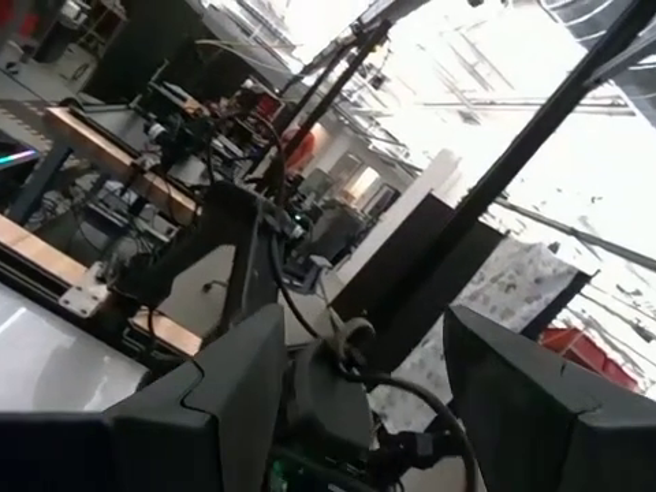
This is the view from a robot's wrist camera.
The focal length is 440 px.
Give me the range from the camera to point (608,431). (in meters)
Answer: Looks like 0.05 m.
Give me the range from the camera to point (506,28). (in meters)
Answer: Looks like 3.39 m.
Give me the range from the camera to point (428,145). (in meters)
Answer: Looks like 4.91 m.
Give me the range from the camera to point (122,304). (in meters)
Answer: Looks like 0.73 m.
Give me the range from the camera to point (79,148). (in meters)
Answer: Looks like 1.53 m.
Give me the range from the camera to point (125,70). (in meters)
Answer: Looks like 4.25 m.
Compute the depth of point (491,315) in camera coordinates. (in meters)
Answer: I'd say 2.73 m.
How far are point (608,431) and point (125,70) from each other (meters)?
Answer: About 4.95 m.
